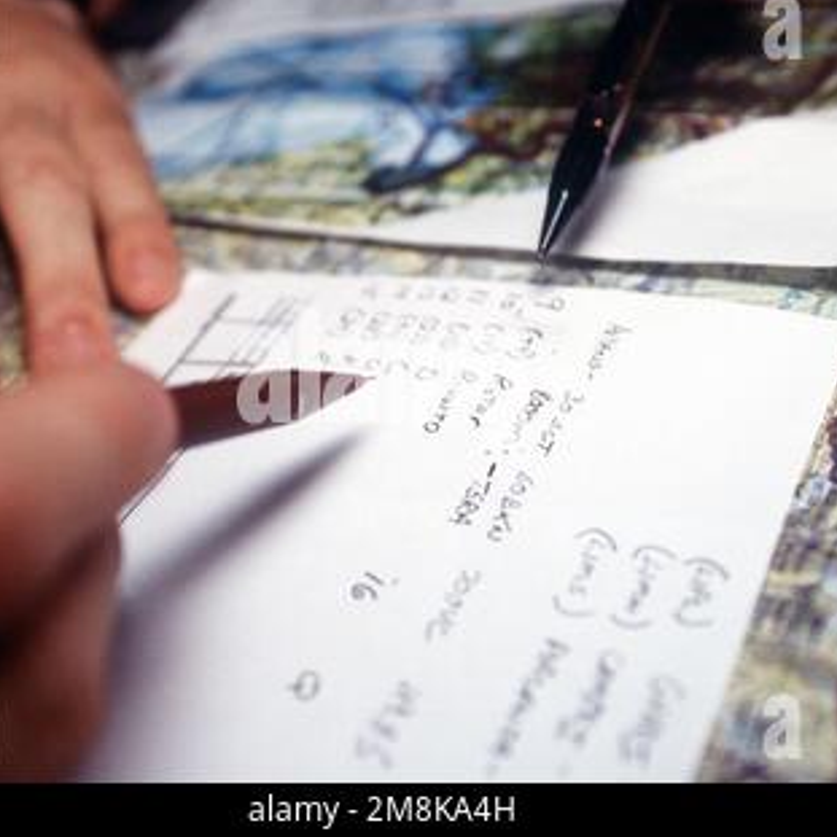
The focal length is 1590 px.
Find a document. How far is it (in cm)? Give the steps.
Location: (458, 531)
Edge pixels: (119, 639), (819, 418)
Size in the image = sqrt((819 - 119)^2 + (639 - 418)^2) = 734 px
True size: about 14.8 cm
Distance = focal length * true size / size in the image = 1590 * 14.8 / 734 = 32.1 cm
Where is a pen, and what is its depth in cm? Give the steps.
Location: (257, 402)
Edge pixels: (181, 418), (364, 380)
Size in the image = sqrt((364 - 181)^2 + (418 - 380)^2) = 187 px
True size: about 3.7 cm
Distance = focal length * true size / size in the image = 1590 * 3.7 / 187 = 31.5 cm
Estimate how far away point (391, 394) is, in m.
0.360
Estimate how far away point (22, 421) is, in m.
0.253
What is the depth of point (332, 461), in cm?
34.5
